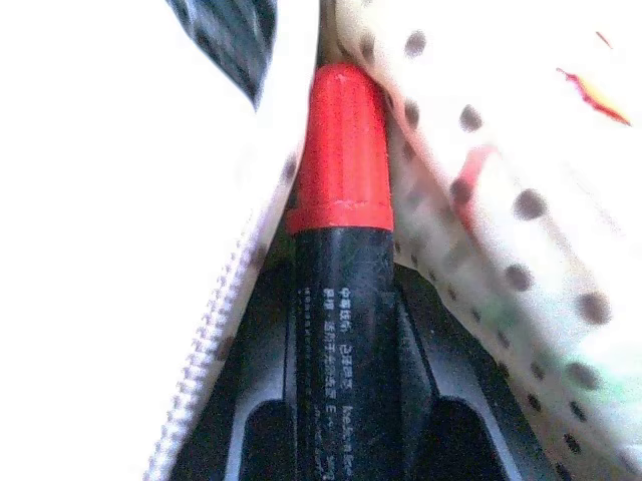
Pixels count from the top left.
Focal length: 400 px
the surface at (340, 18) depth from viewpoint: 7 centimetres
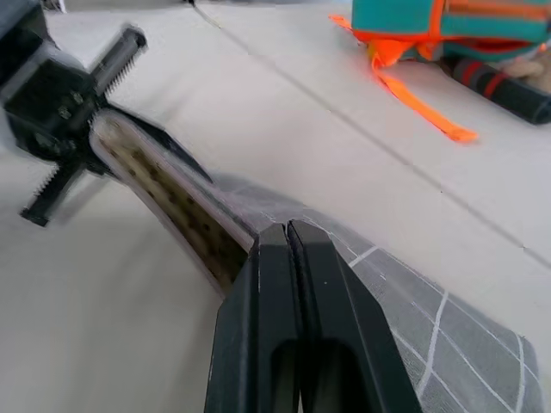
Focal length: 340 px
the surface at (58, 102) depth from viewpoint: 16 centimetres
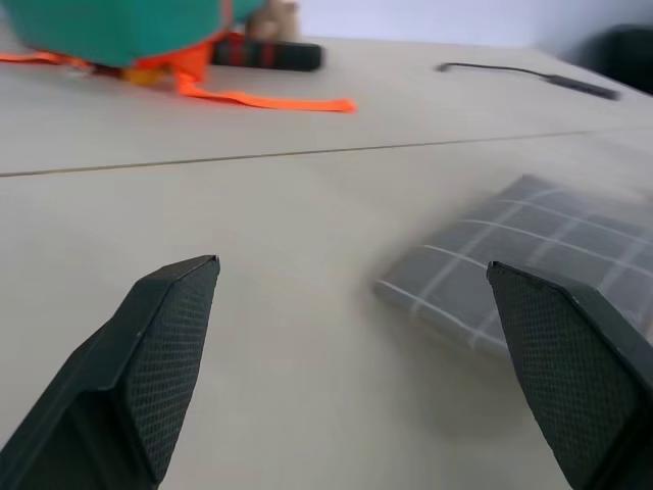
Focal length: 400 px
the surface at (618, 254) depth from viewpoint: 23 centimetres
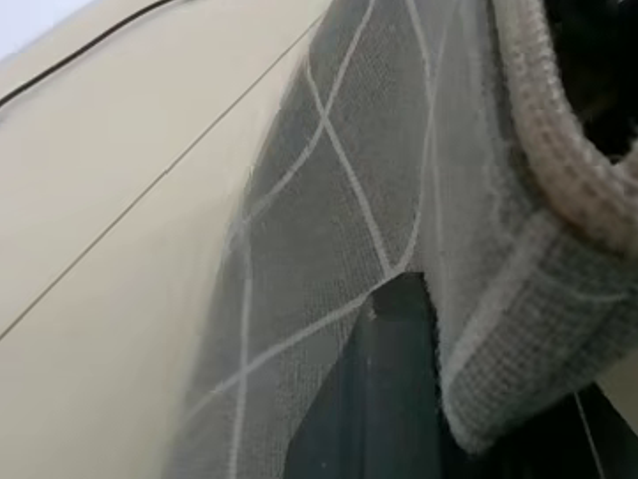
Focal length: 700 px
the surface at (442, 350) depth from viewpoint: 6 centimetres
